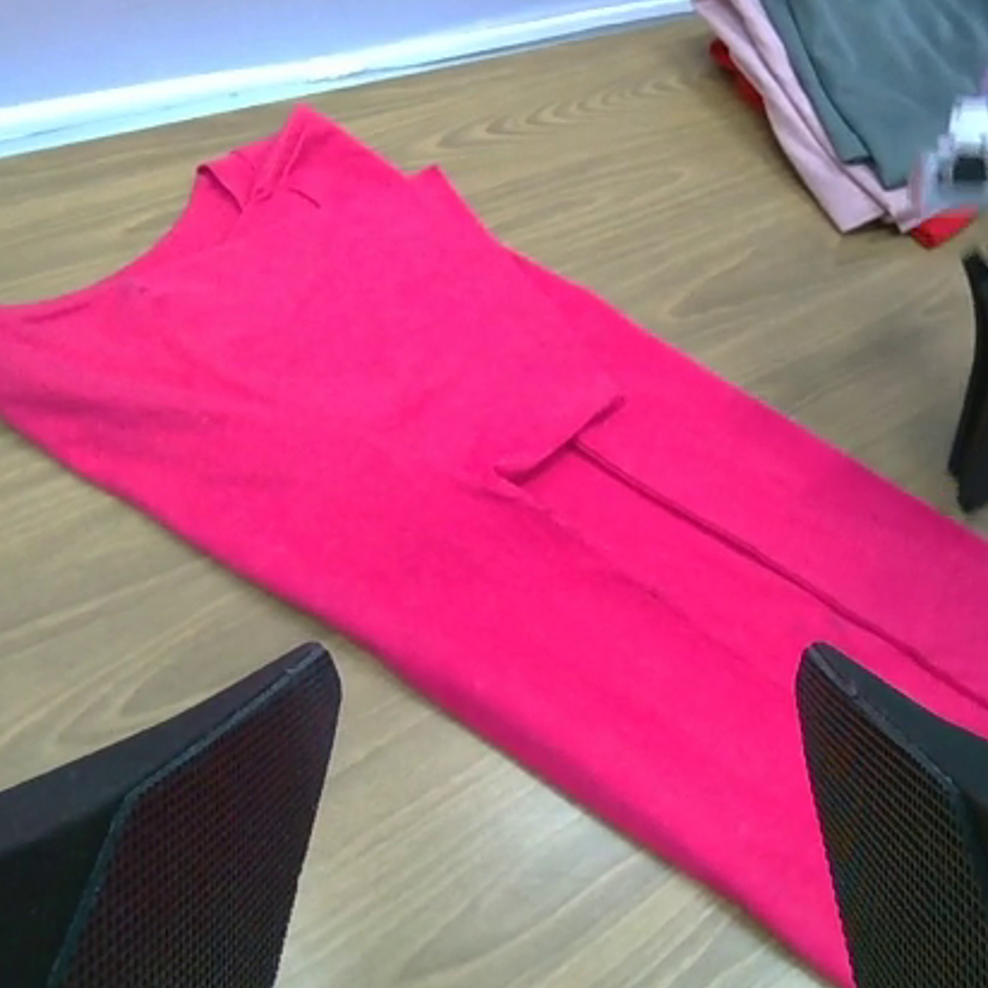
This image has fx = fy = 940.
### For alignment with the crimson fabric at (372, 408), is a left correction of the hand required? Write 1 for yes and 0 for no.
1

### Report the distance the crimson fabric at (372, 408) lies ahead of the fingertips along the gripper's heading. Roughly is fine. Write numbers in words.
two hundred sixty-two millimetres

